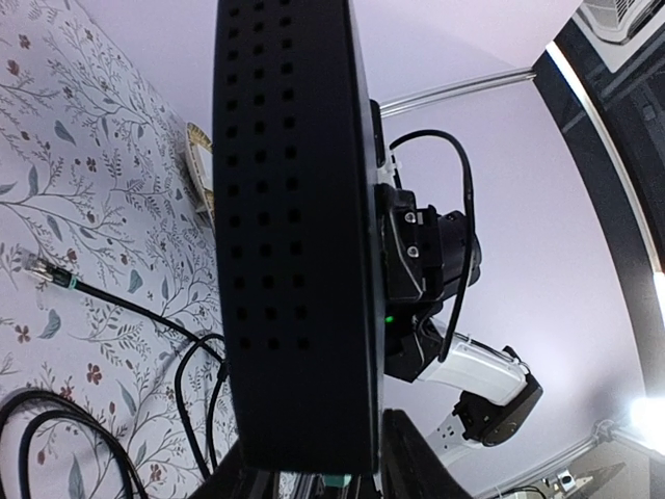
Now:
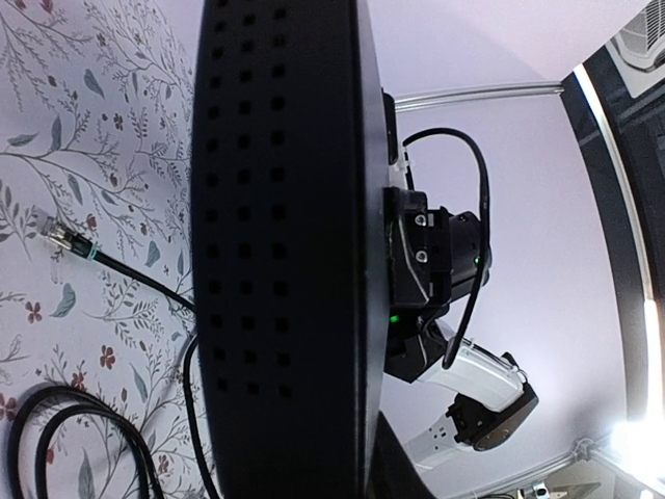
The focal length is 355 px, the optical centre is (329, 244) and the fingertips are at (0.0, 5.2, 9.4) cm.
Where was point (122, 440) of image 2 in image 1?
[111, 448]
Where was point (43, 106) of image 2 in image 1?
[19, 158]
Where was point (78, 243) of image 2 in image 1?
[58, 275]
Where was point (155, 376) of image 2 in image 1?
[143, 392]
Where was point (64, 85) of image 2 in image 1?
[37, 138]
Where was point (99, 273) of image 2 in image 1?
[82, 300]
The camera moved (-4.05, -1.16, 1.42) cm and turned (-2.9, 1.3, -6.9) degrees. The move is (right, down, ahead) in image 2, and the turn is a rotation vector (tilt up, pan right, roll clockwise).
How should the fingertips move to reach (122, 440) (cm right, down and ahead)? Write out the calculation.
In image 1: (111, 448)
Lens distortion: too large to triangulate
Depth by eye: about 17.9 cm
Right of the camera: about -13.5 cm
Down from the camera: about 12.7 cm
Offset = (right, down, depth) - fingertips = (-13.5, 12.7, 17.9) - (0.0, 5.2, 9.4) = (-13.5, 7.5, 8.5) cm
Is that point where the fingertips would close? no
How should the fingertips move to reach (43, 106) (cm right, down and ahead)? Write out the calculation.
In image 1: (19, 158)
Lens distortion: too large to triangulate
Depth by eye: about 16.3 cm
Right of the camera: about -18.3 cm
Down from the camera: about -8.8 cm
Offset = (right, down, depth) - fingertips = (-18.3, -8.8, 16.3) - (0.0, 5.2, 9.4) = (-18.3, -14.0, 6.9) cm
Is that point where the fingertips would close? no
